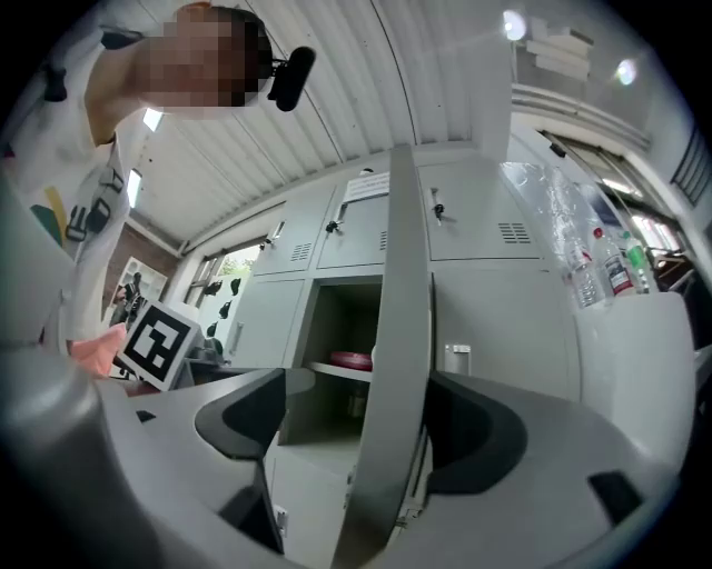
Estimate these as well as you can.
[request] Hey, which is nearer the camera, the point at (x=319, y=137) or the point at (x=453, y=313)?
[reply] The point at (x=453, y=313)
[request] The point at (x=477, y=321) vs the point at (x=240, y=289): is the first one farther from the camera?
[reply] No
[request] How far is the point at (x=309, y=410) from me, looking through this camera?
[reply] 39cm
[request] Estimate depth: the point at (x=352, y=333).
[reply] 71cm
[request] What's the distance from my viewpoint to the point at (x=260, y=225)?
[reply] 203cm
